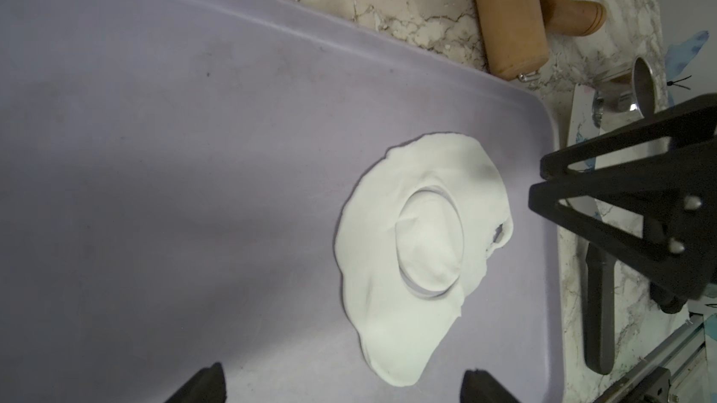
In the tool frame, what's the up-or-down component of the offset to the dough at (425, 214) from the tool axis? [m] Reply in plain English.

The dough at (425, 214) is 0.003m up.

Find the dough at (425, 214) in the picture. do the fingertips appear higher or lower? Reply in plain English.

In the picture, the fingertips appear lower than the dough at (425, 214).

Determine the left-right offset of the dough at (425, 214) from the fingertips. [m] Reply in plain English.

About 0.057m to the right, I think.

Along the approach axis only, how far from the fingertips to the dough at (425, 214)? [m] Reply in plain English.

Close to 0.114m.

